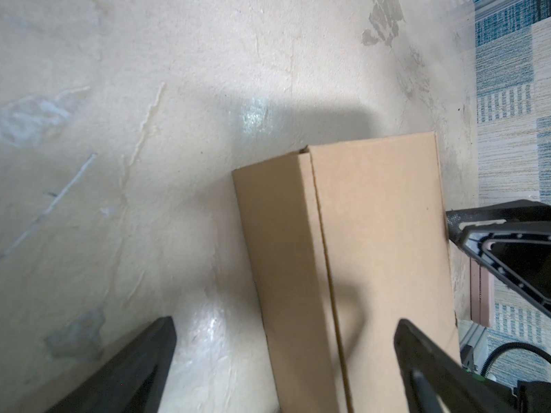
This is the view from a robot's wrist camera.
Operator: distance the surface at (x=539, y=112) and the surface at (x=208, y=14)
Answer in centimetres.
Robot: 75.2 cm.
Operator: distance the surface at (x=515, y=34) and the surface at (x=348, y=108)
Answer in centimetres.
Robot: 69.5 cm.
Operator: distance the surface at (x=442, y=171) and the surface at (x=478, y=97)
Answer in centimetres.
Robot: 41.3 cm.
